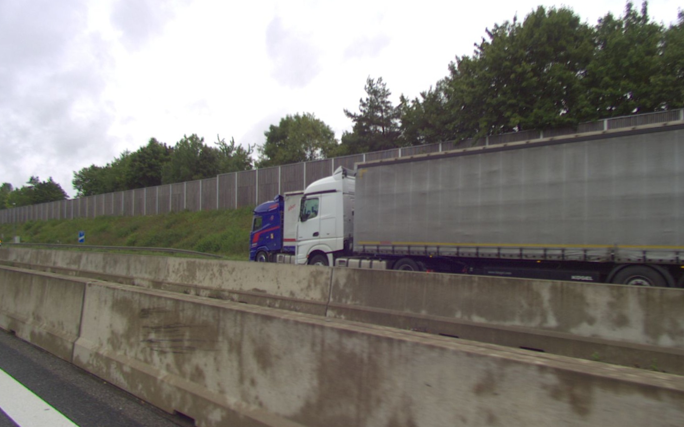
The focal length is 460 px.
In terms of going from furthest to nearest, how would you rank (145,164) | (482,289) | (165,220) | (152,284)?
1. (145,164)
2. (165,220)
3. (152,284)
4. (482,289)

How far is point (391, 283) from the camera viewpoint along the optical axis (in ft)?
24.1

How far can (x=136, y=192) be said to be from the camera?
74.1 meters

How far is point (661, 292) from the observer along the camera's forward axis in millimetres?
4994

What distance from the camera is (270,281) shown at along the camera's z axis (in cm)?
927

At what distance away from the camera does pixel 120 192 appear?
256ft

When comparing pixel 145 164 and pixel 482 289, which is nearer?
pixel 482 289

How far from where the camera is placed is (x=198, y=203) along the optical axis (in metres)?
61.7

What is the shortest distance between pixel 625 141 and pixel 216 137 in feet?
201

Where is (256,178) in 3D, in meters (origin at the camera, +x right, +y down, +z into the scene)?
(-10.00, -3.87, 53.84)

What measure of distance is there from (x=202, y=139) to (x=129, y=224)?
16.4 meters

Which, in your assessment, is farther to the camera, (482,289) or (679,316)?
(482,289)

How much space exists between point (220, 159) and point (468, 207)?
59.7 meters

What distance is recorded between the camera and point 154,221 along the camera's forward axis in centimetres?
6465

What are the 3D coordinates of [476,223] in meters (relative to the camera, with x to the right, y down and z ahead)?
(3.57, 0.27, 12.32)

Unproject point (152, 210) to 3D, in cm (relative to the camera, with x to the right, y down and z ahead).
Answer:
(-2885, -41, 7033)

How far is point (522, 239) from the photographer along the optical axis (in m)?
11.5

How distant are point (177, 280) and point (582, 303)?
30.3 feet

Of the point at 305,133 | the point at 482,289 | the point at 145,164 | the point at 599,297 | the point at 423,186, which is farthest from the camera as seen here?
the point at 145,164

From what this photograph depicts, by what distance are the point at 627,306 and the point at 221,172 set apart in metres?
59.1

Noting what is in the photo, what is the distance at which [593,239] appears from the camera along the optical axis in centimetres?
1042

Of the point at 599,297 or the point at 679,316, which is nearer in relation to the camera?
the point at 679,316

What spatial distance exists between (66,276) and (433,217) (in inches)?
485
